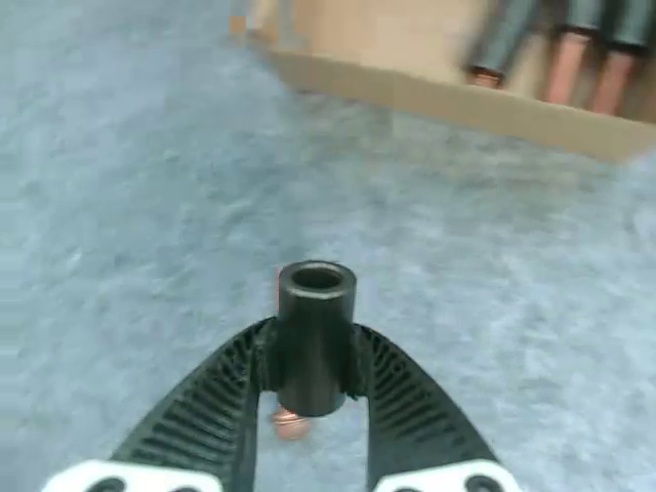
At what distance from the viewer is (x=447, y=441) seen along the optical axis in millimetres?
84

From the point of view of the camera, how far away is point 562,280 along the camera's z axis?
0.19 m

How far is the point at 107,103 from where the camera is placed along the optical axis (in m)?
0.23

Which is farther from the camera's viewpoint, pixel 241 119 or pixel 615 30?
pixel 241 119

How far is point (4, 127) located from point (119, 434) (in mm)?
171

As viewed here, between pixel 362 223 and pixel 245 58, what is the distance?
0.317 ft

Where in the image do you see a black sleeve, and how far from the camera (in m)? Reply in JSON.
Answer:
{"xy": [316, 308], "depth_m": 0.107}

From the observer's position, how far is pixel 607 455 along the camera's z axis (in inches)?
7.30

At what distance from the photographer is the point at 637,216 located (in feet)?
0.61

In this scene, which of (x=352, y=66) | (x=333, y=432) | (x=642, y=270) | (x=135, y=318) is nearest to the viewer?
(x=352, y=66)

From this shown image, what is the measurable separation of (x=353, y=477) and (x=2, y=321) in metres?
0.20

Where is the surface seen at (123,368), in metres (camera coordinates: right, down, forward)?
(-0.106, 0.060, 0.228)

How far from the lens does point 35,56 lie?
0.797 ft

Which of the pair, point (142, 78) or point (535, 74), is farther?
point (142, 78)

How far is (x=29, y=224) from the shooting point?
24.1 cm

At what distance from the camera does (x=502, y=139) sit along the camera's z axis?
0.640 feet

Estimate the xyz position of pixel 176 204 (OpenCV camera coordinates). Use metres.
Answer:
(-0.079, -0.020, 0.224)

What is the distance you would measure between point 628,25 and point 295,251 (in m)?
0.16
